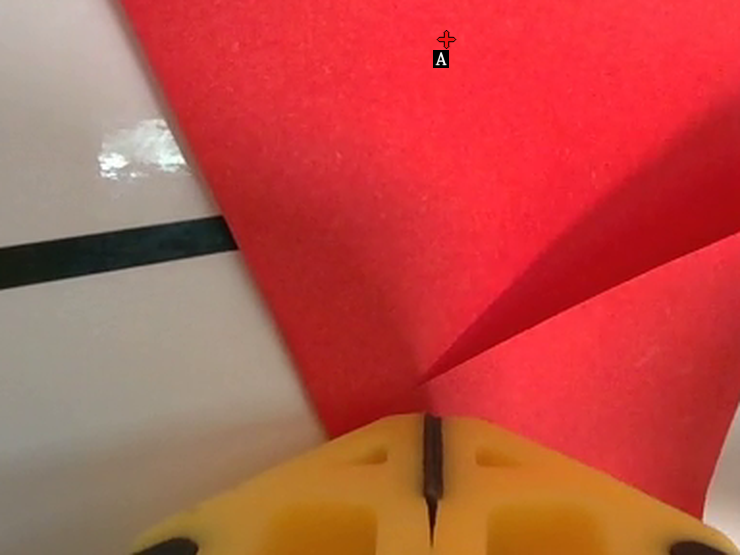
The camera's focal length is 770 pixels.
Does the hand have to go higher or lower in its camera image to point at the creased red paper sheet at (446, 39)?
up
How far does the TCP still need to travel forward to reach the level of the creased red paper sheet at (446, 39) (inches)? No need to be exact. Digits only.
1
